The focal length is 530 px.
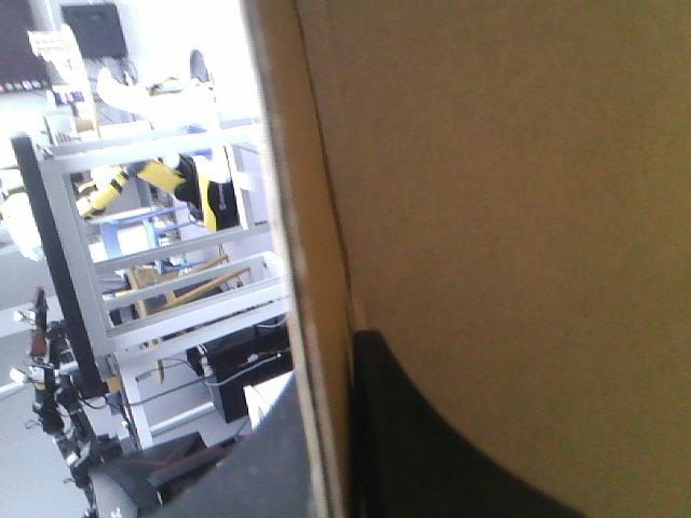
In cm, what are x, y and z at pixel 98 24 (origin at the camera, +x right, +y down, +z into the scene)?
(-135.7, -116.8, 302.2)

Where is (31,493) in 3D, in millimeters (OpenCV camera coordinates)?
(-1489, 1262, 2593)

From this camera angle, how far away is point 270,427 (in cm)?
8.0

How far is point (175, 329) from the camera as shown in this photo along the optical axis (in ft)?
5.070

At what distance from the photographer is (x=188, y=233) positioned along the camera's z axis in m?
2.901

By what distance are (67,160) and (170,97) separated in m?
0.748

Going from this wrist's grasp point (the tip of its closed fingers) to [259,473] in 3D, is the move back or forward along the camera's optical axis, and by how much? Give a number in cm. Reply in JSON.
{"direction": "back", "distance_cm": 5.2}

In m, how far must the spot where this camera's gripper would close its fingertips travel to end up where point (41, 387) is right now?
1.678

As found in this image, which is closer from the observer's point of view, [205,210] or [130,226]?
[205,210]

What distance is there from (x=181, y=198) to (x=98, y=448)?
1.210 meters

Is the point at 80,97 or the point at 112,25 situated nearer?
the point at 80,97

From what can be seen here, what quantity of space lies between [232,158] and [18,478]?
2.075 metres

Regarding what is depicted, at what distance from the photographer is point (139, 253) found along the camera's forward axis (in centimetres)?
197.5

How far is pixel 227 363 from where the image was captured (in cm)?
199.4

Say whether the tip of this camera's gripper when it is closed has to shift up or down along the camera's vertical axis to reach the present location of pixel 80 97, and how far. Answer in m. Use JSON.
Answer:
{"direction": "up", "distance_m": 0.585}

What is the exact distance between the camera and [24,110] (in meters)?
3.393

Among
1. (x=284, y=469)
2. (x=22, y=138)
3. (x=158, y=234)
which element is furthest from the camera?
(x=158, y=234)

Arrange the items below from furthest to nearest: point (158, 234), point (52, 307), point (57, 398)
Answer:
point (158, 234) > point (52, 307) > point (57, 398)

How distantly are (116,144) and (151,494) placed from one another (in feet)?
3.131

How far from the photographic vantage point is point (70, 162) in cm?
130.6

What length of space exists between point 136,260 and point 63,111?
0.885 m

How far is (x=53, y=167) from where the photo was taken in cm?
127.9

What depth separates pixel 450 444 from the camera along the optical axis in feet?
0.244

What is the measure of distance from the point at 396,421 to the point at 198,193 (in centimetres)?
257.7

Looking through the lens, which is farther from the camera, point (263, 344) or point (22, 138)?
point (263, 344)

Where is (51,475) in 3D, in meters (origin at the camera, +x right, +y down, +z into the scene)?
(-1.438, 1.209, 2.676)

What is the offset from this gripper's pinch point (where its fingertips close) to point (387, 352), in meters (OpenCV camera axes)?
(0.007, -0.008, -0.016)
